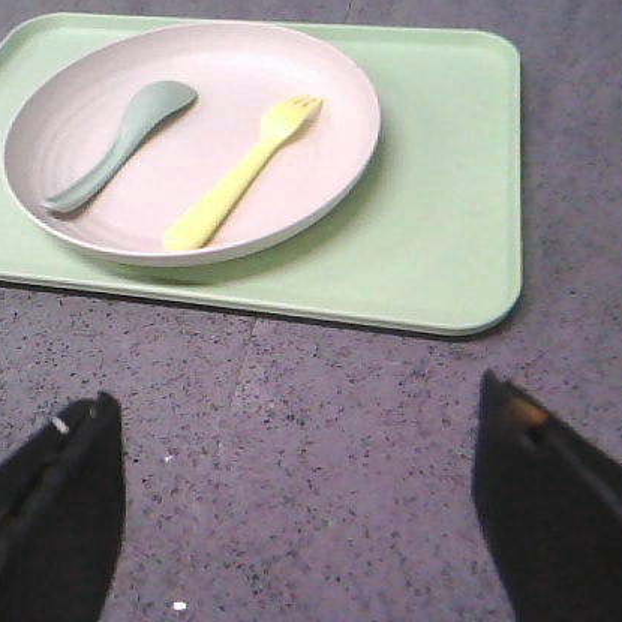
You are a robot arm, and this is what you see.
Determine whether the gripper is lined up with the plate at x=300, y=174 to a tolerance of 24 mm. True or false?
false
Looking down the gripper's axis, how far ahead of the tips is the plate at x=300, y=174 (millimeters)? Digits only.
330
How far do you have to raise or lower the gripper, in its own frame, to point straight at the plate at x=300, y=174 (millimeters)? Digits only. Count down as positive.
44
